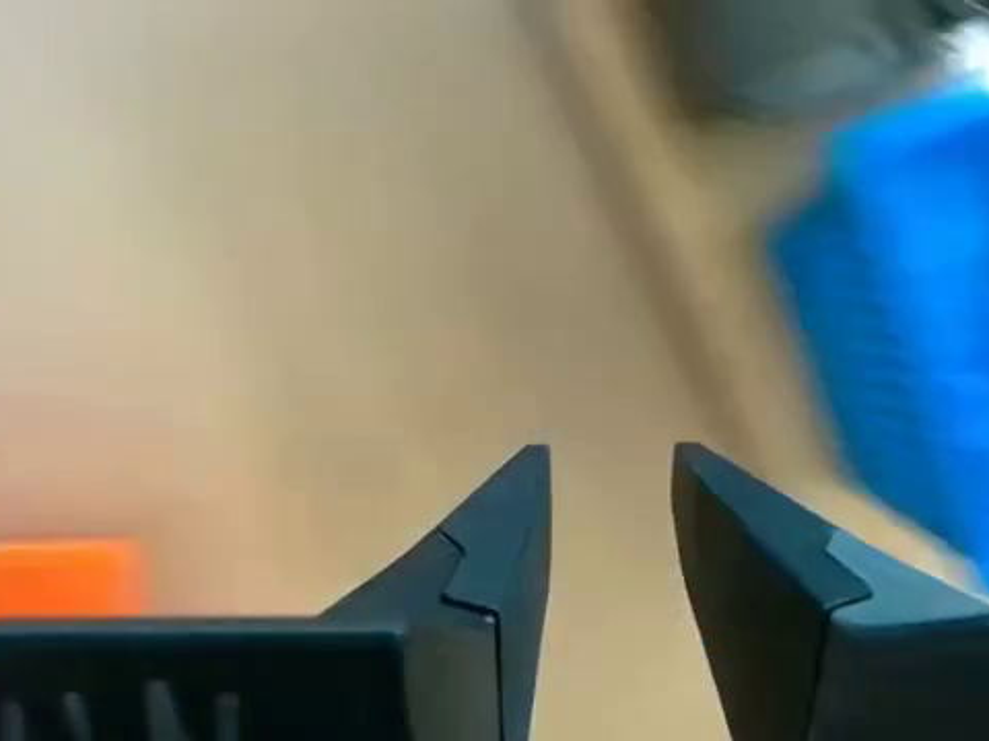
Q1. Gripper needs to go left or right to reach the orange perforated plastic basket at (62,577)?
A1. left

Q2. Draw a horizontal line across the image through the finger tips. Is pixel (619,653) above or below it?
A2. below

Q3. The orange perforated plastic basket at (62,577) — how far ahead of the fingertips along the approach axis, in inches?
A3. 2.6 in

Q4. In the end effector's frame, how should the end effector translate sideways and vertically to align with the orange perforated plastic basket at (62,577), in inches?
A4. left: 6.2 in, then down: 2.7 in

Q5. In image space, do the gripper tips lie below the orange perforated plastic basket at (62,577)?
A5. no

